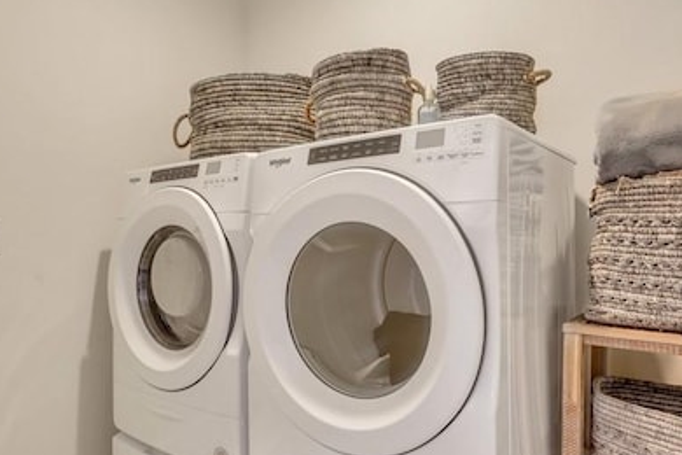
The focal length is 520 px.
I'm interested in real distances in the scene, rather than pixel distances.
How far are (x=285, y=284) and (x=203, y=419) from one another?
0.45 metres

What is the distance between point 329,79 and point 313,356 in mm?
677

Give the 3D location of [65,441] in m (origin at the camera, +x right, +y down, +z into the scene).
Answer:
(-0.89, 0.69, 1.61)

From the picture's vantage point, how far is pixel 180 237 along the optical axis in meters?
1.48

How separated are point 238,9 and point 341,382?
1.84m

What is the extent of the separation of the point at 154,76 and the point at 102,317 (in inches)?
35.8

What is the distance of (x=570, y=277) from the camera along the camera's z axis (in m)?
1.40

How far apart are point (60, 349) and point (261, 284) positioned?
90 cm

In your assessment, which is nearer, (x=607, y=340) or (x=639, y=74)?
(x=607, y=340)

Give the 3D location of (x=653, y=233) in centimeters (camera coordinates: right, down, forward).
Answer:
(59, 1, 103)

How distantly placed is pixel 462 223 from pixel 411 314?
287 mm

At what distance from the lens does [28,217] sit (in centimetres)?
154

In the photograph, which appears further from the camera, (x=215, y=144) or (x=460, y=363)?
(x=215, y=144)

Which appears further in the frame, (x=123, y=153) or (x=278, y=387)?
(x=123, y=153)

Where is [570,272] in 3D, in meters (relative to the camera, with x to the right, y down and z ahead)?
(0.60, 0.12, 1.40)

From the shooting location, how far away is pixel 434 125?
3.24 feet

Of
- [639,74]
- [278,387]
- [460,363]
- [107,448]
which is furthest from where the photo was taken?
[107,448]

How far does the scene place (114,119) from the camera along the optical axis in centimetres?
179

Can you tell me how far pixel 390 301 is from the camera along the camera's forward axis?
1187 millimetres

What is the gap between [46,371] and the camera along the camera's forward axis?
157 centimetres

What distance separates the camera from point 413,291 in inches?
44.3

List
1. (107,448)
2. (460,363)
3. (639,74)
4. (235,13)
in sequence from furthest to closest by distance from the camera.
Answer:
(235,13)
(107,448)
(639,74)
(460,363)

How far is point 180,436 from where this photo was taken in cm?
135
